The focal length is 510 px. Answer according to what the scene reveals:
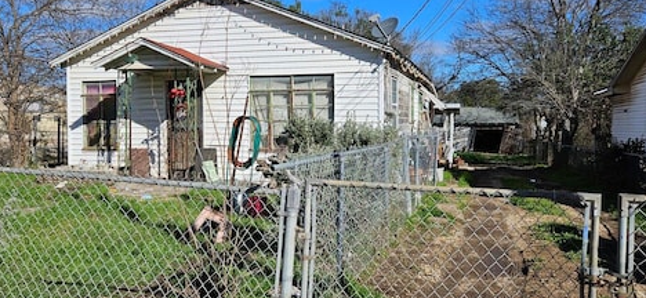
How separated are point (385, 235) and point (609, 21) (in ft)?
73.2

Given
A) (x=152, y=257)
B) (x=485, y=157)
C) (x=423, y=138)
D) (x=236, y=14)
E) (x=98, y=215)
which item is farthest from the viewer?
(x=485, y=157)

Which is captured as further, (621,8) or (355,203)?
(621,8)

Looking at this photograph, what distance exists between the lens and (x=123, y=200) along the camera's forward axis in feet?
26.3

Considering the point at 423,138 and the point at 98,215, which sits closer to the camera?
the point at 98,215

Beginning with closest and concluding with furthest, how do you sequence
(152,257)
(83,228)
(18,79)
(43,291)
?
1. (43,291)
2. (152,257)
3. (83,228)
4. (18,79)

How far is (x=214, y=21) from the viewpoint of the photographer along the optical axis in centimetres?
1208

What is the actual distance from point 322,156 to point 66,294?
7.52 ft

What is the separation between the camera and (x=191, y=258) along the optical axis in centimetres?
479

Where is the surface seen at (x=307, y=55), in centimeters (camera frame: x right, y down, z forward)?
(-37, -210, 1148)

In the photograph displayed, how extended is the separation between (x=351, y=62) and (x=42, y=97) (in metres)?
11.7

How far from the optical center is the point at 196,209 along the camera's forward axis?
7.09m

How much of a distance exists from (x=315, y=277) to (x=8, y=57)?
609 inches

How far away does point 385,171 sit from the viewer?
6.29 metres

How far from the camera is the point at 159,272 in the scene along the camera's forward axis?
14.9ft

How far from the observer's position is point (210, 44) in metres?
12.1

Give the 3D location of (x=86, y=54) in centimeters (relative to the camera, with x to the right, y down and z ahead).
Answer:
(-588, -235, 1243)

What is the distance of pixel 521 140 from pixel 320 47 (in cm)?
2570

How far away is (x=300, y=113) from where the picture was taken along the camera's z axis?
1163cm

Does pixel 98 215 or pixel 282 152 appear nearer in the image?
pixel 98 215

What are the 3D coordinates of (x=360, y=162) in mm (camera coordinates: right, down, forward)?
(388, 135, 5316)

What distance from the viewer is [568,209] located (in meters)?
9.50

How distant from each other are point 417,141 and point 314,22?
4.17m
